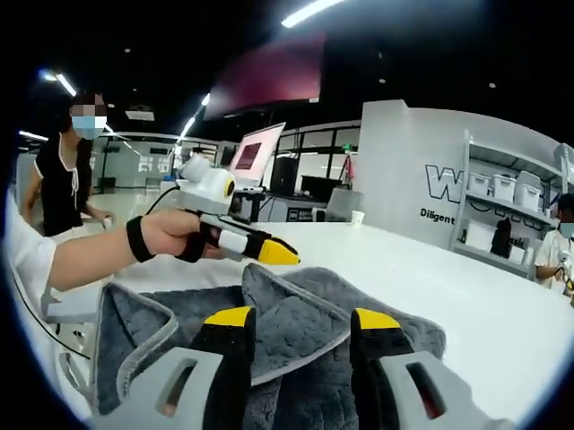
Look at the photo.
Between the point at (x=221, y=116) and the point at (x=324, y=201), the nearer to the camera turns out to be the point at (x=221, y=116).
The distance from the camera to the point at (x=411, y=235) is 232 centimeters.
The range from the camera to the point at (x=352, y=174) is 265 centimeters.
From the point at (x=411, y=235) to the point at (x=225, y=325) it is 277 centimeters.
